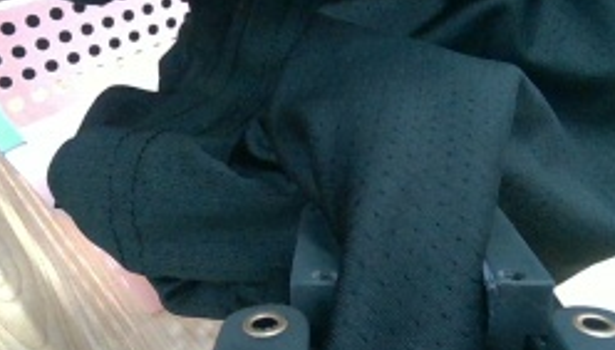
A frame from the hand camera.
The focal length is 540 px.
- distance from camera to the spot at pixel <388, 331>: 0.07 meters
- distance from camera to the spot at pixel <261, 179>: 0.09 meters
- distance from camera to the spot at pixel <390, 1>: 0.10 meters
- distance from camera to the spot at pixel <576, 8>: 0.10 meters
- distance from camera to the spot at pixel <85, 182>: 0.10 meters
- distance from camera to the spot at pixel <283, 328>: 0.07 meters
